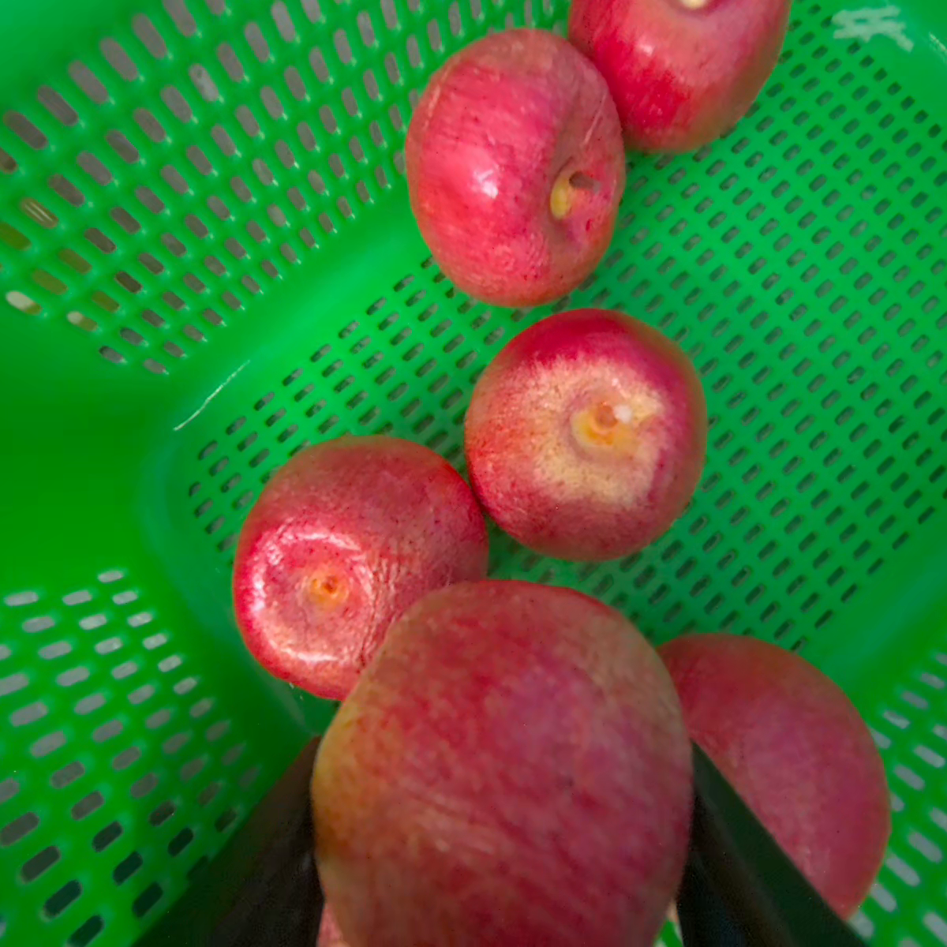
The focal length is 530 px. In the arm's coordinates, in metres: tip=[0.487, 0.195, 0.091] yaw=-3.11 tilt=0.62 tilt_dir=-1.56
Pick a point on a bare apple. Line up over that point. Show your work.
Bare apple: pixel (501, 690)
Where the gripper would land: (504, 765)
Gap right in the picture ≈ -0.001 m
Gap up in the picture ≈ 0.019 m
Picture right, in the arm's axes = (cos(yaw), sin(yaw)) = (cos(-3.11), sin(-3.11)) = (-1.000, -0.032)
Picture up, in the arm's axes = (-sin(yaw), cos(yaw)) = (0.032, -1.000)
Move = gap right · picture right + gap up · picture up = -0.001 · (-1.000, -0.032) + 0.019 · (0.032, -1.000) = (0.002, -0.019) m
Target = tip + move = (0.487, 0.195) + (0.002, -0.019) = (0.489, 0.176) m
Length of the move = √(0.002² + (-0.019)²) = 0.019 m
Lined up before the move (within 0.02 m)? 0.019 < 0.02, so yes
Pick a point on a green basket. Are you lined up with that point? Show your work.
Green basket: pixel (907, 409)
Where the gripper would land: (504, 765)
Gap right in the picture ≈ 0.133 m
Gap up in the picture ≈ 0.080 m
Picture right, in the arm's axes = (cos(yaw), sin(yaw)) = (cos(-3.11), sin(-3.11)) = (-1.000, -0.032)
Picture up, in the arm's axes = (-sin(yaw), cos(yaw)) = (0.032, -1.000)
Move = gap right · picture right + gap up · picture up = 0.133 · (-1.000, -0.032) + 0.080 · (0.032, -1.000) = (-0.130, -0.084) m
Target = tip + move = (0.487, 0.195) + (-0.130, -0.084) = (0.357, 0.111) m
Length of the move = √((-0.130)² + (-0.084)²) = 0.155 m
Lined up (within 0.02 m)? 0.155 ≥ 0.02, so no
